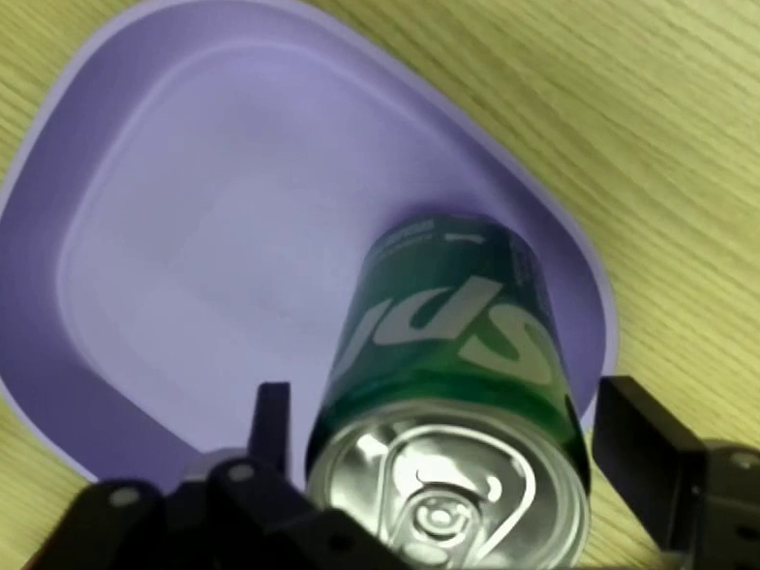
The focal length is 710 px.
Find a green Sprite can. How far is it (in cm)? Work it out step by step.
Location: (447, 453)
Edges: (325, 393), (568, 393)
Span in the image = 568 - 325 = 243 px
Actual span ≈ 4.8 cm
Distance = focal length · actual span / span in the image = 710 · 4.8 / 243 = 14.0 cm
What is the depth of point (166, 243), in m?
0.24
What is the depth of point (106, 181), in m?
0.24
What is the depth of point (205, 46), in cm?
20.6
